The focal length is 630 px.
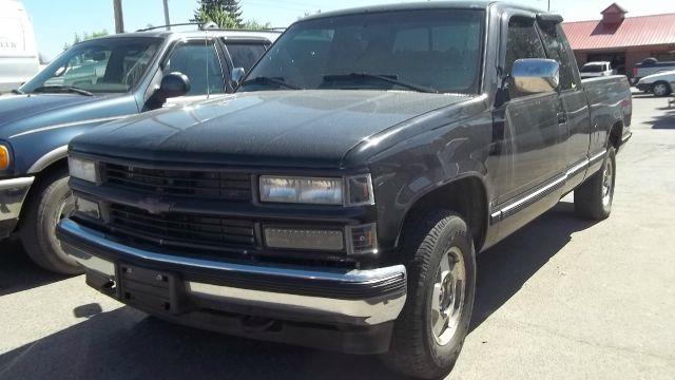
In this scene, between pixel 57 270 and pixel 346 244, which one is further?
pixel 57 270

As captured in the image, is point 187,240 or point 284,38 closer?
point 187,240

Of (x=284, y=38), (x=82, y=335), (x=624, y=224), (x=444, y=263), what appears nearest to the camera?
(x=444, y=263)

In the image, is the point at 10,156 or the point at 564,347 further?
the point at 10,156

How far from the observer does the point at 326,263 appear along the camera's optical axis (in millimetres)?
2576

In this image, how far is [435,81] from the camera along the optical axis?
3701 mm

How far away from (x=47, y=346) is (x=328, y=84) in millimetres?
2274

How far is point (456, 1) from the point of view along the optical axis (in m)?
4.03

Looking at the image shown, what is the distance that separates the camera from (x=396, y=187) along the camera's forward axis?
2666mm

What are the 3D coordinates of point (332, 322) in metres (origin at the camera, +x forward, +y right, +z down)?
(2.54, -0.02, 0.53)

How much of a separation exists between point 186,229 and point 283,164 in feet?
1.97

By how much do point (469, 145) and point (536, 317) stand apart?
1.38 metres

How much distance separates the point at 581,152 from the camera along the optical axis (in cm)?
518

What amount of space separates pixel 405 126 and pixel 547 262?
2.85 meters

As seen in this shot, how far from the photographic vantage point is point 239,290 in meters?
2.60

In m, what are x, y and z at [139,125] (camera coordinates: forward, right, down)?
(3.26, -1.02, -0.33)

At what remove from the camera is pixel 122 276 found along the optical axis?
2918 mm

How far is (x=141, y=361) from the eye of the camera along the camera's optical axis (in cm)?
347

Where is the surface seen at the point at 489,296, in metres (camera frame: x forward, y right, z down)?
(4.39, 1.06, 0.73)

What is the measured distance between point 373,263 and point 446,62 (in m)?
1.67

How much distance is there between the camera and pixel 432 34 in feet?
12.7

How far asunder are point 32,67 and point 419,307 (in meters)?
11.2

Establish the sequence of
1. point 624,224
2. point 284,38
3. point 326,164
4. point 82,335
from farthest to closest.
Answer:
point 624,224, point 284,38, point 82,335, point 326,164
